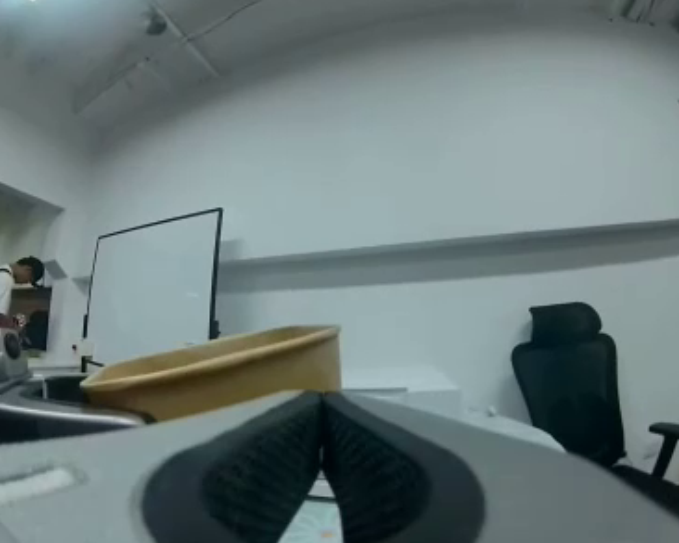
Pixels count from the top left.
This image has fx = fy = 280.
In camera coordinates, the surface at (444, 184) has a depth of 123 centimeters.
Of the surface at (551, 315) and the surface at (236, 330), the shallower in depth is the surface at (551, 315).
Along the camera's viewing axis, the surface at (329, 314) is 141 centimeters out.
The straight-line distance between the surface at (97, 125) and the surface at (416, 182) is 320 centimeters.
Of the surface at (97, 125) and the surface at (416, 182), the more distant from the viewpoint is the surface at (97, 125).
